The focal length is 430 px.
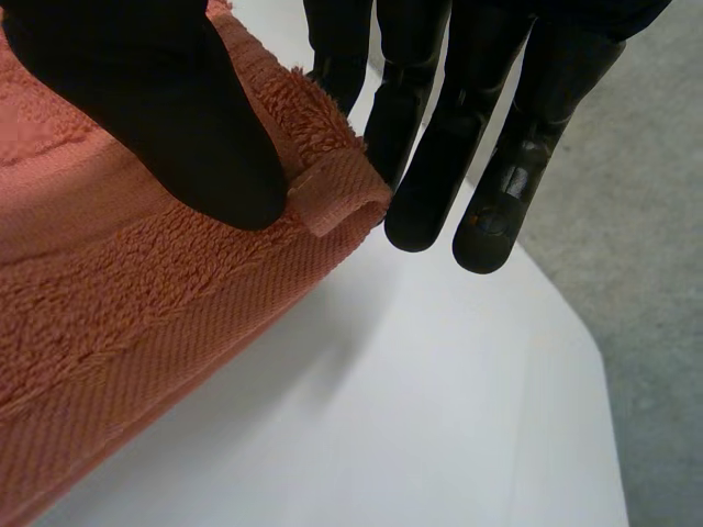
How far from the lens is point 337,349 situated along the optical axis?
0.205 m

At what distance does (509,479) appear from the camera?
23.1cm

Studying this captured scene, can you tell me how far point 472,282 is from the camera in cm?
32.5

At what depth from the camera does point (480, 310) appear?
1.014 ft

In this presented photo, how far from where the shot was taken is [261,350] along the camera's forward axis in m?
0.176

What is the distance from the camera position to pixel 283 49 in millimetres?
413

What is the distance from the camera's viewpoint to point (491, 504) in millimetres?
212

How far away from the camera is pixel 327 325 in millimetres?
209
